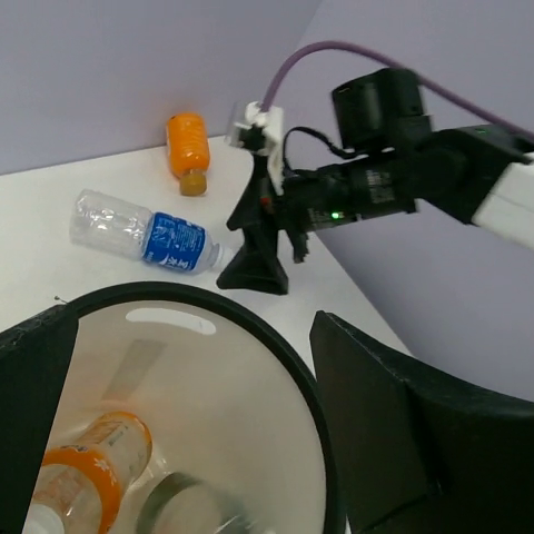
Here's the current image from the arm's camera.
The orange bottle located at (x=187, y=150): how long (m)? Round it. 0.13 meters
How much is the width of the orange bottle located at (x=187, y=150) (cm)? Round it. 6 centimeters
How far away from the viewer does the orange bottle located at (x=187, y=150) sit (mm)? 643 millimeters
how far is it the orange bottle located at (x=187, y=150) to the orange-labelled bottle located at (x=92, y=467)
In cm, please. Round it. 48 centimeters
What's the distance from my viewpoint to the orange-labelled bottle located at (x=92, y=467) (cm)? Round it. 27 centimeters
